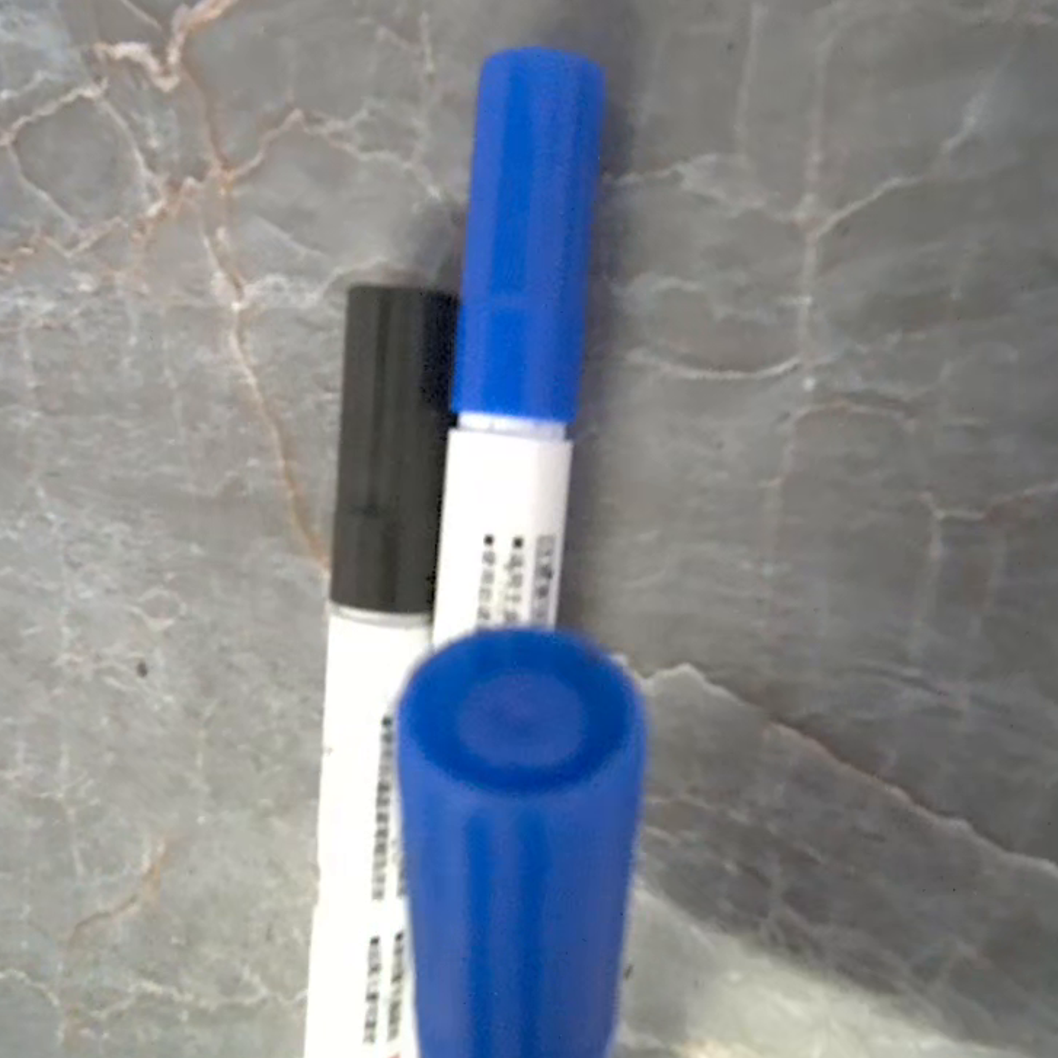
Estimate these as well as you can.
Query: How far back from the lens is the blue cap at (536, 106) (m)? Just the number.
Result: 0.097
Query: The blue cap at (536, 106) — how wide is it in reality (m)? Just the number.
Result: 0.013
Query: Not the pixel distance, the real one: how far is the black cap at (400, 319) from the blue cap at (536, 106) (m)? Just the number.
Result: 0.025
